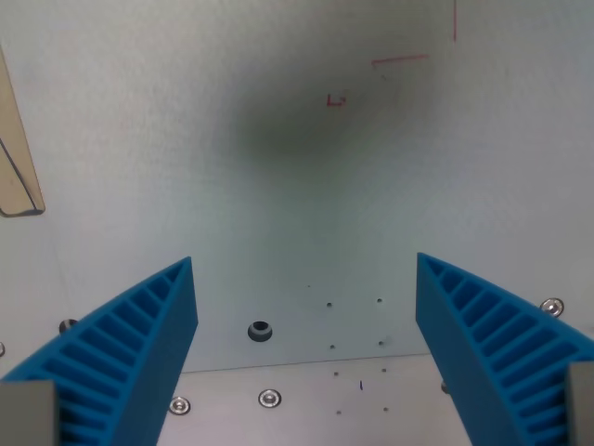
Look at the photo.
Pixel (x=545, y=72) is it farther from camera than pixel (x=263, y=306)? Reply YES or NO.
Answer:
NO
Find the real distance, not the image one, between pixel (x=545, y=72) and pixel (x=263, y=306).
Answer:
19.1 cm
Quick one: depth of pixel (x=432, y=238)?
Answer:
30.8 cm
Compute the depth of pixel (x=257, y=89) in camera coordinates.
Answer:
27.1 cm
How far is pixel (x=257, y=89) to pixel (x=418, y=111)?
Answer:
7.9 cm
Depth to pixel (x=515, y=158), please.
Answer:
28.9 cm
